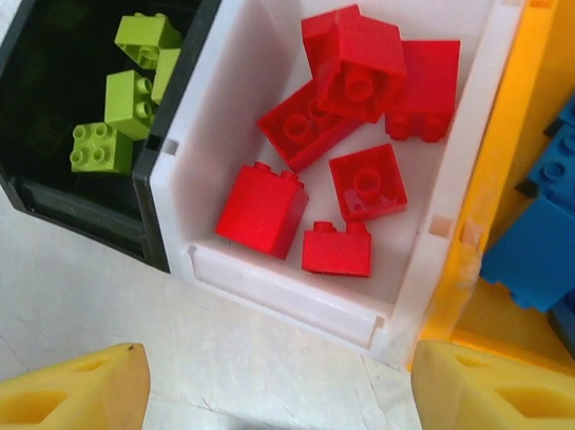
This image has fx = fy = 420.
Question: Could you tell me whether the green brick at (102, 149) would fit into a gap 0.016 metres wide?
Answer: no

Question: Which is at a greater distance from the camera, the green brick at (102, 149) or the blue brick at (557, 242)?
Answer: The green brick, it's more distant.

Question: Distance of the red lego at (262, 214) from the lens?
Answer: That's 0.206 metres.

